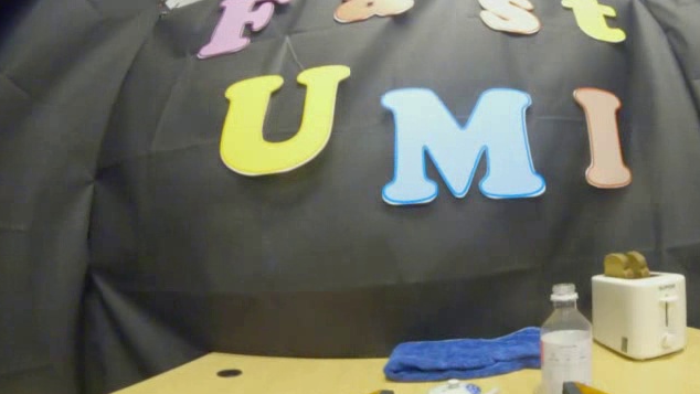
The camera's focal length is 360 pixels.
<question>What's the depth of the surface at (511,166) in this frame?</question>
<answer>~0.767 metres</answer>
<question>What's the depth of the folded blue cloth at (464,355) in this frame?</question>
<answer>~0.573 metres</answer>
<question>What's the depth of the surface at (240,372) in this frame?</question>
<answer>~0.659 metres</answer>
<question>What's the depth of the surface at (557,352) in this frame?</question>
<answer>~0.297 metres</answer>
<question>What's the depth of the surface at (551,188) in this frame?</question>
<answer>~0.742 metres</answer>
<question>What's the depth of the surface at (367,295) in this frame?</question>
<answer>~0.756 metres</answer>
